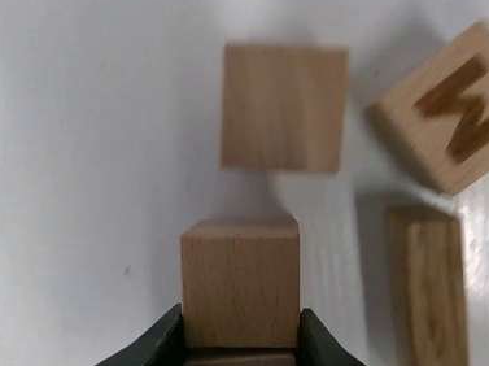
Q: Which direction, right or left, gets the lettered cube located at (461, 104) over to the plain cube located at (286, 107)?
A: left
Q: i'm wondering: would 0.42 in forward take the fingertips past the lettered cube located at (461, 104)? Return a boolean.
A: False
